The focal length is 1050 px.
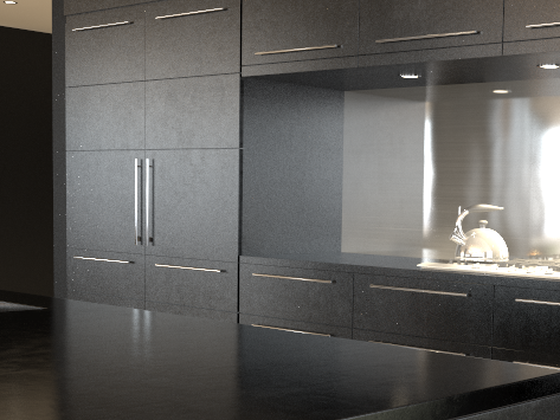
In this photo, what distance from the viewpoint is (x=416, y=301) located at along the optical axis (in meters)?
4.14

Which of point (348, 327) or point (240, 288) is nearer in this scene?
point (348, 327)

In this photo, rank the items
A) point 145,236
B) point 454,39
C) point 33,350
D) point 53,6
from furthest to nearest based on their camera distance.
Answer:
1. point 53,6
2. point 145,236
3. point 454,39
4. point 33,350

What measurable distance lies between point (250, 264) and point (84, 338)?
10.1ft

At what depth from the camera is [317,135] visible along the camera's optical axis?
5.25m

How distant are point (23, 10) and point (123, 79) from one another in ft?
11.9

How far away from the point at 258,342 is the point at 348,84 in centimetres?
342

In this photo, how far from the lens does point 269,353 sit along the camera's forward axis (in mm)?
1626

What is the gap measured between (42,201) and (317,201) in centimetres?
526

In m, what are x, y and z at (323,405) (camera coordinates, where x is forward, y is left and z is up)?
(1.22, -0.05, -0.23)

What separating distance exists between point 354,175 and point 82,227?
1.55 meters

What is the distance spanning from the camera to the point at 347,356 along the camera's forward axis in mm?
1595

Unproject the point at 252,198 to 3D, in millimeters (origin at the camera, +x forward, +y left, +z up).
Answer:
(4955, 123, 52)

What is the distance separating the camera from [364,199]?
5.27 meters

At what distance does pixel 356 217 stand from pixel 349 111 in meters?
0.53

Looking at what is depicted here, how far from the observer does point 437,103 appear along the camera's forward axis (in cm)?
494

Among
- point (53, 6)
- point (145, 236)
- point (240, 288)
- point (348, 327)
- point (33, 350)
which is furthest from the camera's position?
point (53, 6)

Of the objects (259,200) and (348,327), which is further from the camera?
(259,200)

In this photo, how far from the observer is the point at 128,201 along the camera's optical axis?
5.52 meters

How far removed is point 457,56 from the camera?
13.1 feet

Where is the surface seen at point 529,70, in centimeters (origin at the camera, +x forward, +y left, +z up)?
(424, -102, 57)

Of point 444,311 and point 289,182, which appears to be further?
point 289,182

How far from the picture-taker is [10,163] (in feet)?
31.9
